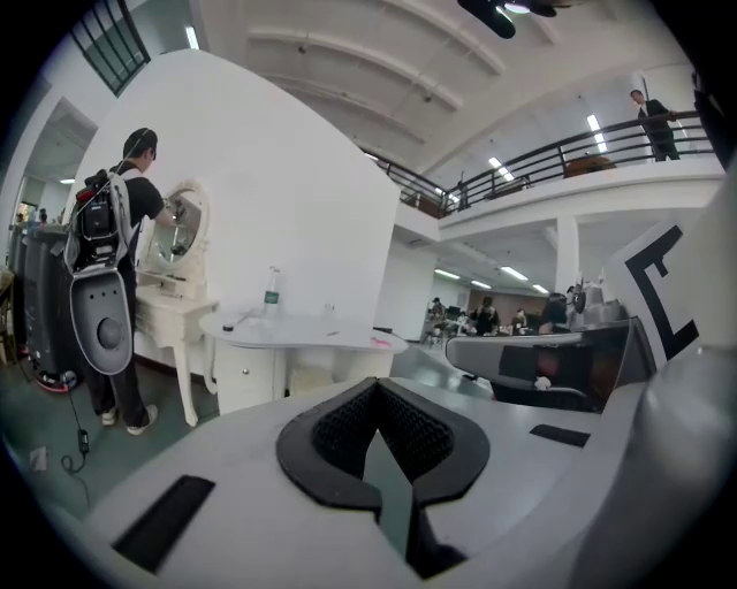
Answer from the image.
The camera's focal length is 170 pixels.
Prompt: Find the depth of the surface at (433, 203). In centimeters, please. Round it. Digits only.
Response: 313

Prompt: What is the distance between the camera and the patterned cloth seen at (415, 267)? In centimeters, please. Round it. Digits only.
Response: no patterned cloth visible

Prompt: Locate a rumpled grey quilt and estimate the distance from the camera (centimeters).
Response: not in the image

